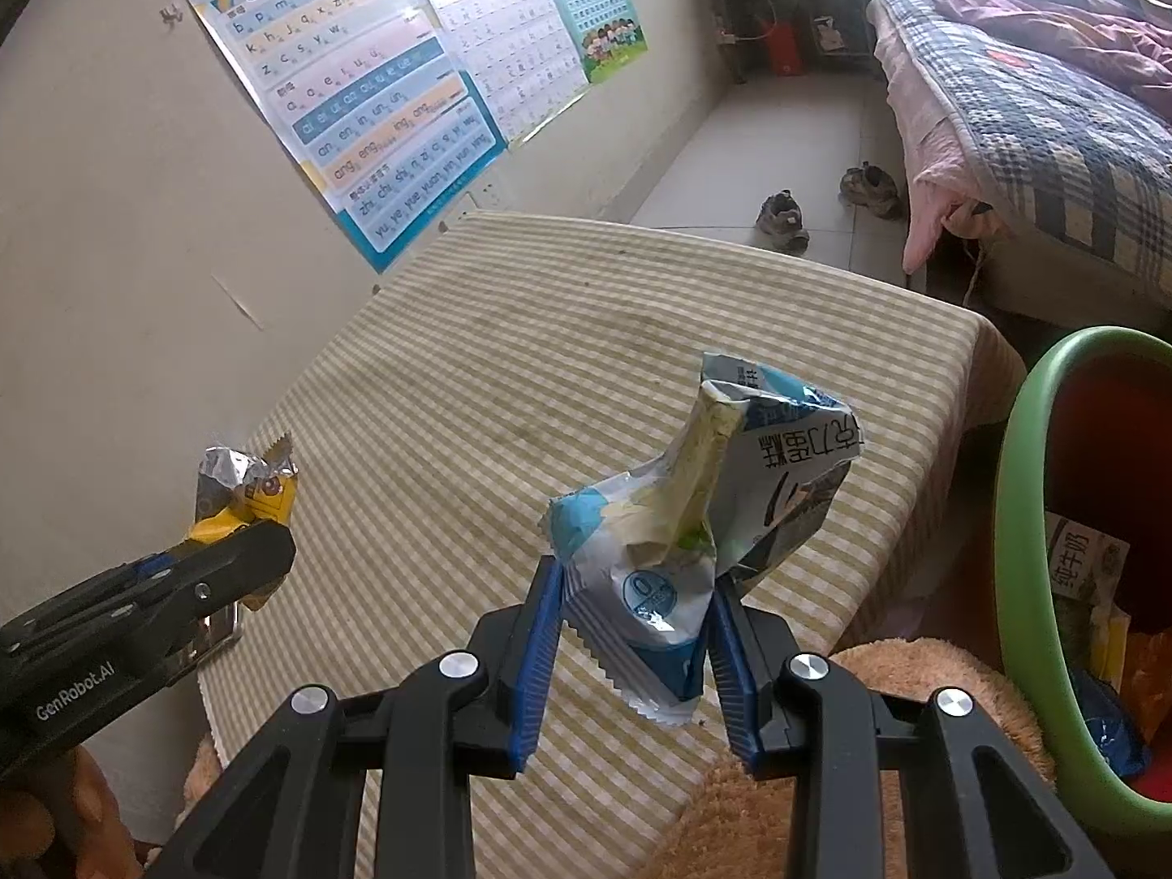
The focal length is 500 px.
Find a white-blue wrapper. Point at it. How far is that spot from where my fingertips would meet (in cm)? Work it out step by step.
Where the fingertips would meet: at (632, 588), depth ~ 12.9 cm
White-blue wrapper: at (746, 484), depth ~ 10.2 cm
Forward = object depth - fingertip depth = 10.2 - 12.9 = -2.7 cm
Right of the fingertips ~ 2.4 cm
Down from the fingertips ~ -3.0 cm
Straight-line distance = sqrt(forward**2 + right**2 + down**2) = sqrt((-2.7)**2 + 2.4**2 + (-3.0)**2) = 4.7 cm
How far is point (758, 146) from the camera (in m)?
1.320
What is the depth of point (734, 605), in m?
0.097
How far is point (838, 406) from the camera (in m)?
0.108
